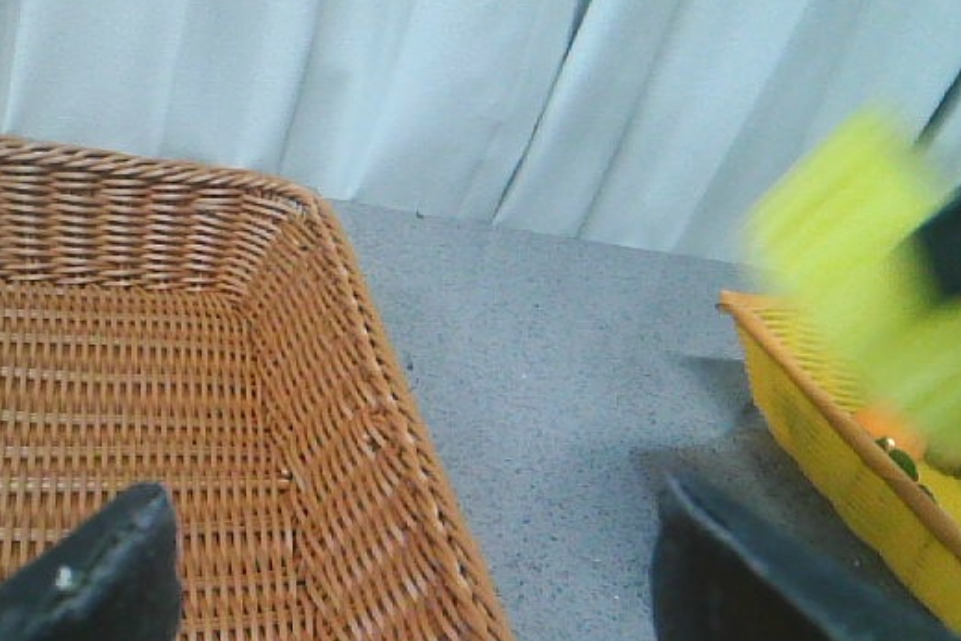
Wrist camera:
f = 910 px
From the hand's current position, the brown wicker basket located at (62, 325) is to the left.
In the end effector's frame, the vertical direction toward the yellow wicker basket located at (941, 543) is down.
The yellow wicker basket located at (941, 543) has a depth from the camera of 15.6 inches.
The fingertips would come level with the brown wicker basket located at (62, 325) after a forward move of 11.3 inches.
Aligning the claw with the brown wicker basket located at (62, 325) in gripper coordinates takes 6.0 inches to the left and 2.8 inches down.
